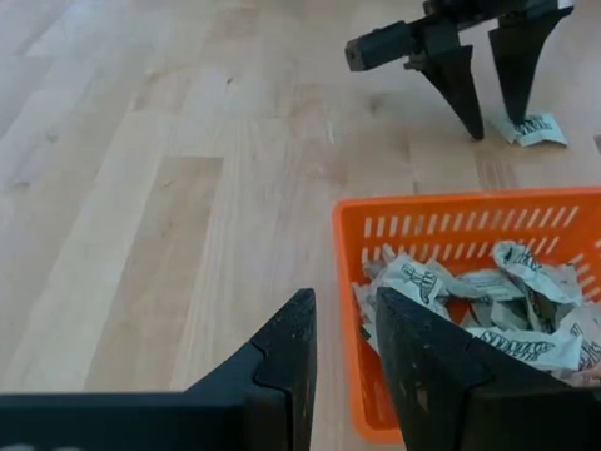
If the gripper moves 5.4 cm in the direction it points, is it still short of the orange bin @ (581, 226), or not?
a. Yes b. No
a

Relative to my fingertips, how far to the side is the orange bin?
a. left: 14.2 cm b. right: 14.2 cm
b

